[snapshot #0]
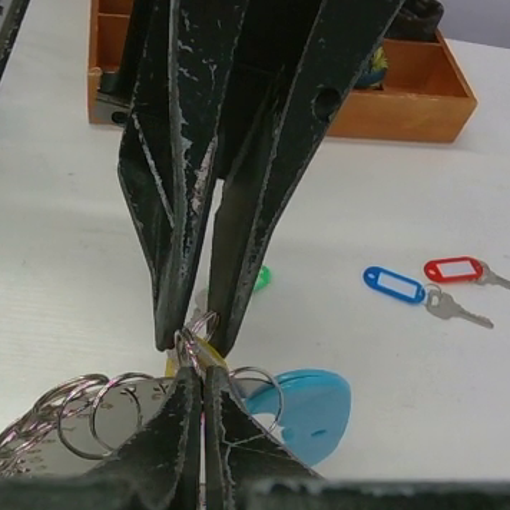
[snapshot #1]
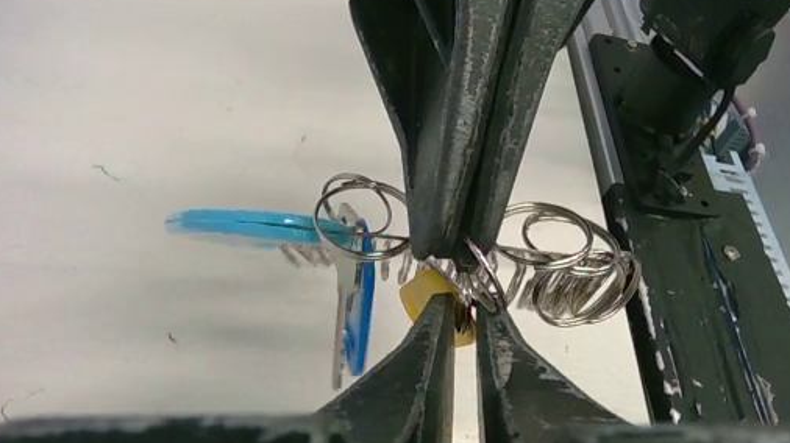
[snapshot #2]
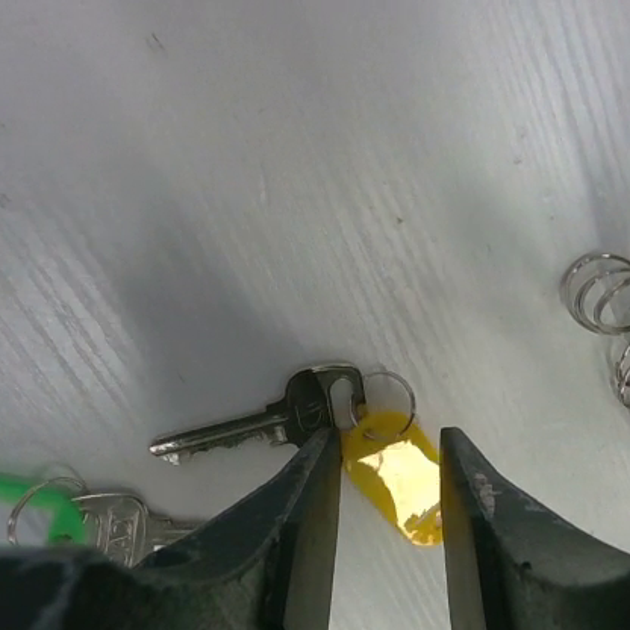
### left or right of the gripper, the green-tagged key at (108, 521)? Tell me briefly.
Left.

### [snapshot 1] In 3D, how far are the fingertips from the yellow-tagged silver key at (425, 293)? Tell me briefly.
About 0.018 meters from the yellow-tagged silver key at (425, 293).

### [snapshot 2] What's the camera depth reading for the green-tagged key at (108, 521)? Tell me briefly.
0.136 meters from the camera.

